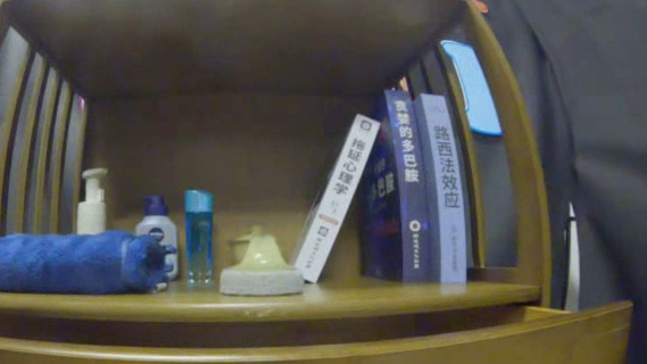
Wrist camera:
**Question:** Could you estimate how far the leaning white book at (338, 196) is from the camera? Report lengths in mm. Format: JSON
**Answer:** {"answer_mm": 462}

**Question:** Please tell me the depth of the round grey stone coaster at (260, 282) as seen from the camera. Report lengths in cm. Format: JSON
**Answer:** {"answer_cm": 29.5}

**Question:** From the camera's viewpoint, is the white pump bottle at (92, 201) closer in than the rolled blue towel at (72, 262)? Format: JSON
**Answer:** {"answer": false}

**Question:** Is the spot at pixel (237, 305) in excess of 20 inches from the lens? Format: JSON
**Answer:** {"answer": false}

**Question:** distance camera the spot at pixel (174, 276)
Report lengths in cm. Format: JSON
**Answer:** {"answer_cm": 48.7}

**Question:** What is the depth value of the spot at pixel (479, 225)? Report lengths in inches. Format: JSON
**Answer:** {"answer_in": 16.0}

